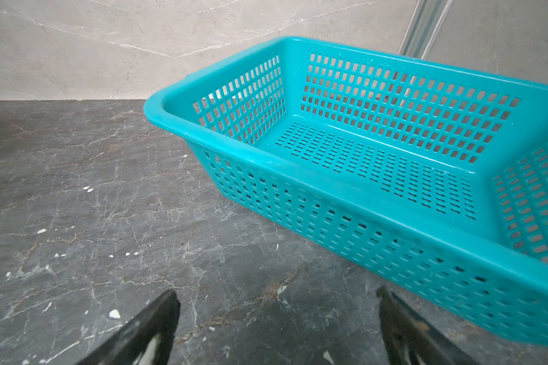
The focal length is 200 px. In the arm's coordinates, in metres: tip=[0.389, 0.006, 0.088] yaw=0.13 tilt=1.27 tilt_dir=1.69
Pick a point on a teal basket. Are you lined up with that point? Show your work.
Teal basket: at (417, 162)
Spot straight below the gripper: (277, 339)
Offset right in the picture ≈ 0.190 m
Offset up in the picture ≈ 0.192 m
Picture right, in the arm's axes = (cos(yaw), sin(yaw)) = (cos(0.13), sin(0.13)) = (0.992, 0.130)
Picture up, in the arm's axes = (-sin(yaw), cos(yaw)) = (-0.130, 0.992)
Move = offset right · picture right + offset up · picture up = 0.190 · (0.992, 0.130) + 0.192 · (-0.130, 0.992) = (0.164, 0.215) m
New position = tip + move = (0.389, 0.006) + (0.164, 0.215) = (0.553, 0.221) m
Length of the move = √(0.164² + 0.215²) = 0.270 m
Lined up (within 0.02 m)? 0.270 ≥ 0.02, so no
